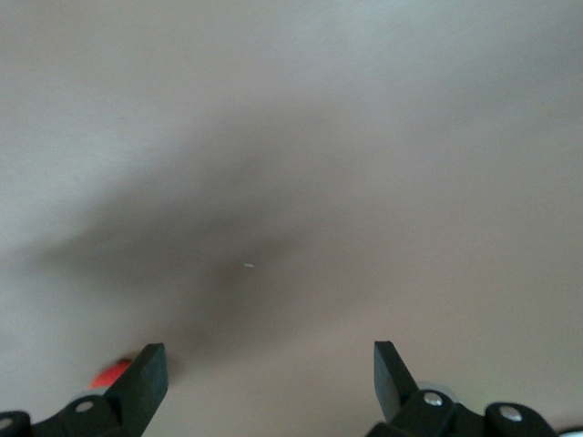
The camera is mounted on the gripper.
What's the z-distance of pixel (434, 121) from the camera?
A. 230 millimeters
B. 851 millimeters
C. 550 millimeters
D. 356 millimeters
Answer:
D.
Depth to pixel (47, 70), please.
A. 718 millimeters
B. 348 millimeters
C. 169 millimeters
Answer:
B.
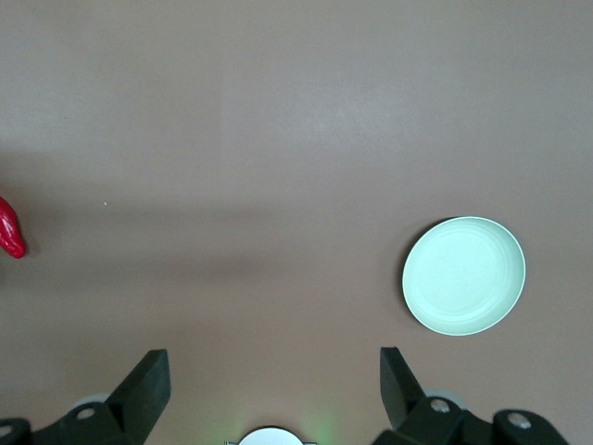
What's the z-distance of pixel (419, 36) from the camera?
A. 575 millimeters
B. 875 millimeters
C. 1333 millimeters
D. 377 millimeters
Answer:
A.
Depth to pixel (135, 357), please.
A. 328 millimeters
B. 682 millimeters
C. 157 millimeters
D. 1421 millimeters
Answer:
B.
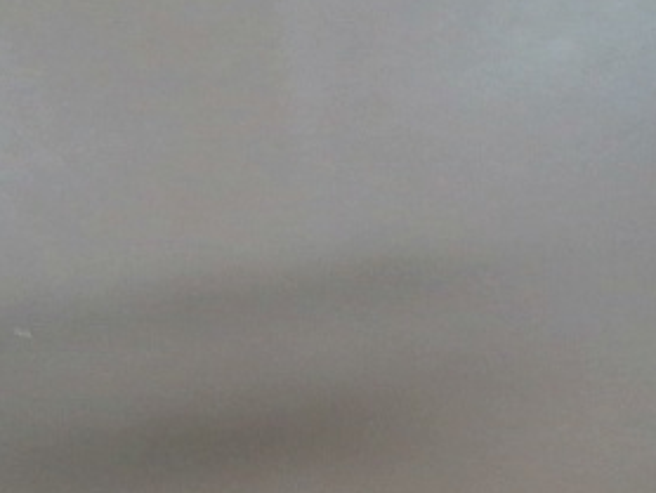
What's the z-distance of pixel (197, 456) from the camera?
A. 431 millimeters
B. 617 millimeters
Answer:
B.
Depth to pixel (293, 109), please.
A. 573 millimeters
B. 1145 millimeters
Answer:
A.
